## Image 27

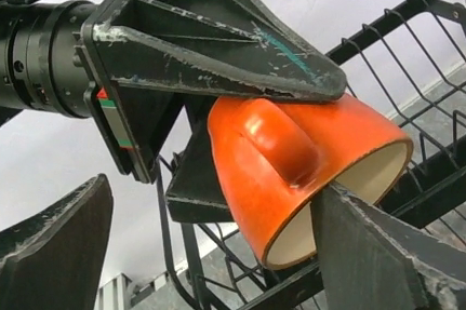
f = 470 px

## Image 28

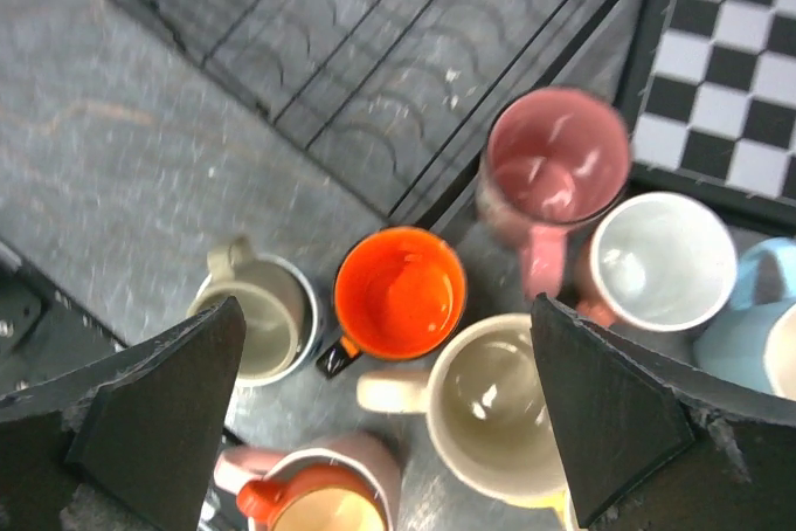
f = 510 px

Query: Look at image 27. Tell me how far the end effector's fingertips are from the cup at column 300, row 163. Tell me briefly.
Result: Approximately 1.3 inches.
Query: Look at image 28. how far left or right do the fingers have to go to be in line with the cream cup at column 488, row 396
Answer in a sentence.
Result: It comes to 2.3 inches to the right.
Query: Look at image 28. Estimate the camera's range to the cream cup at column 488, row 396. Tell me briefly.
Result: Somewhere near 11.7 inches.
